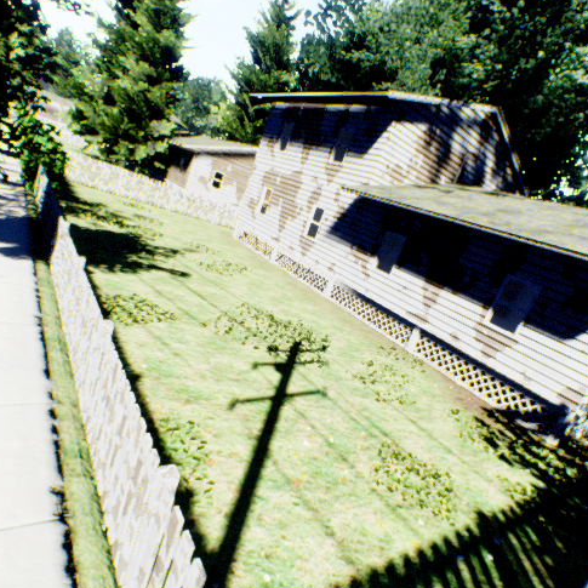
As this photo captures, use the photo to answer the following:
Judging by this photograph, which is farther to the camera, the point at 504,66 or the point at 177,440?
the point at 504,66

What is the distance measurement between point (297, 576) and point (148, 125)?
40497mm

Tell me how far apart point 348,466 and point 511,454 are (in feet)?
15.3

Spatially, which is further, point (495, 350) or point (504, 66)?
point (504, 66)

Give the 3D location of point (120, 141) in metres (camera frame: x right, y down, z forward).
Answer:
(-15.04, -13.21, 35.94)

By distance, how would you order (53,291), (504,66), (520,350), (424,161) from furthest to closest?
(504,66) → (424,161) → (520,350) → (53,291)

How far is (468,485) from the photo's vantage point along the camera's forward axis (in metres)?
6.23

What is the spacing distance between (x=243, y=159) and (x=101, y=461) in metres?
36.1

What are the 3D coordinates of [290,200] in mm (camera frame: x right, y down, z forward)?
(-124, -4704, 20296)

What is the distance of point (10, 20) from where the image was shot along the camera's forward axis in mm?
6317

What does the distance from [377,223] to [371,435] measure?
1014 centimetres

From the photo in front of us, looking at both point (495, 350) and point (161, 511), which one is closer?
point (161, 511)

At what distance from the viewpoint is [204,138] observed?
43217 millimetres

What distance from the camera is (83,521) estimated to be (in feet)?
11.2

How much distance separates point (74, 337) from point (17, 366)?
79 centimetres

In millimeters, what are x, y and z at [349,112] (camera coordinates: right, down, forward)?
(2513, -7938, 17622)

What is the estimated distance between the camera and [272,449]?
17.9 feet

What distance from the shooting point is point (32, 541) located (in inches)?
123

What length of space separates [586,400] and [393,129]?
458 inches

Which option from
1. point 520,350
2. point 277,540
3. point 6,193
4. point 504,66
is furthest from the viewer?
point 504,66

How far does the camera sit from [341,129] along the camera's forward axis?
58.8 feet

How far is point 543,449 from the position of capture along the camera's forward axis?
8905mm

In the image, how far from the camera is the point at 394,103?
1517 cm
